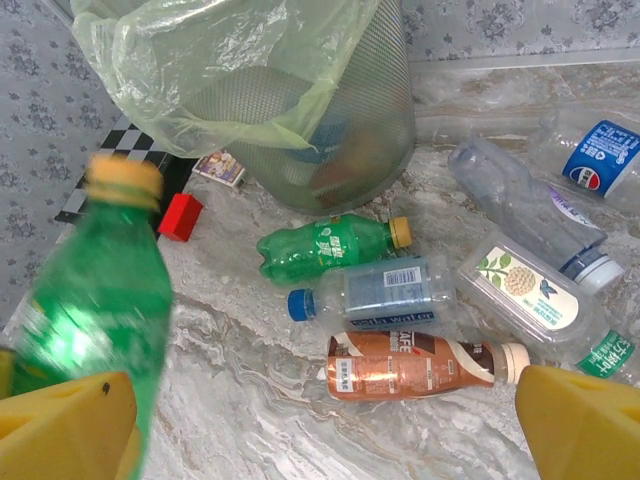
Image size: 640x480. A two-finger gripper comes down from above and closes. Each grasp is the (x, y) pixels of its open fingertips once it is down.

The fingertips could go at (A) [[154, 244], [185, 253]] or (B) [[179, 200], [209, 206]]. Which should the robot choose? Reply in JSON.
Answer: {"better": "B", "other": "slips"}

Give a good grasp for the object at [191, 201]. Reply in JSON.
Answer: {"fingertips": [[165, 242], [206, 202]]}

